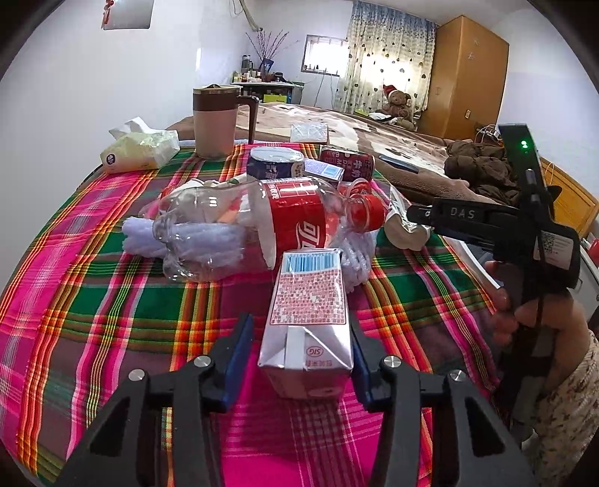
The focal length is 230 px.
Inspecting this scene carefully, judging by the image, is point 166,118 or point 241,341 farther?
point 166,118

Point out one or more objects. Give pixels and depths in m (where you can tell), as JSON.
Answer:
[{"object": "red-and-silver drink carton", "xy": [309, 318], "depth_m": 0.096}, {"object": "plaid tablecloth", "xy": [112, 299], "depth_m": 0.138}, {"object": "tissue pack", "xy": [139, 150], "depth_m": 0.286}, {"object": "mug", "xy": [215, 120], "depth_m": 0.318}, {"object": "clear cola bottle", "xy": [292, 221]}, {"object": "white ribbed roll", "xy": [195, 239], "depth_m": 0.123}]

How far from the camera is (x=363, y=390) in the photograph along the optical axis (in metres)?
0.070

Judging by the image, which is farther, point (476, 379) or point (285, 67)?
point (285, 67)

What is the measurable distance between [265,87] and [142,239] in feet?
8.708

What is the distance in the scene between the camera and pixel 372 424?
0.332 feet

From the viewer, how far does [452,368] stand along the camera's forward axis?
12.9 centimetres

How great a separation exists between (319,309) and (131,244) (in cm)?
15.9

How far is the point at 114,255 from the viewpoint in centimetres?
17.0

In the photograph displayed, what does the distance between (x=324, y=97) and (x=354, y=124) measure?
4.407 ft

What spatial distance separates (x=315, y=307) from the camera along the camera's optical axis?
10.1 cm

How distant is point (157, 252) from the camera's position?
0.162m

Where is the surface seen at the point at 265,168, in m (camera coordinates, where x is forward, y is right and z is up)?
(0.170, -0.024, 0.071)

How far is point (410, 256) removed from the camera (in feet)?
0.736

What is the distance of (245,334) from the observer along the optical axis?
0.099m

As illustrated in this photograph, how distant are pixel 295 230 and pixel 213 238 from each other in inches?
1.86

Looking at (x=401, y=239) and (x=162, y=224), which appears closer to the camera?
(x=162, y=224)

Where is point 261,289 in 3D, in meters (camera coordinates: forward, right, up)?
(0.170, -0.025, -0.022)
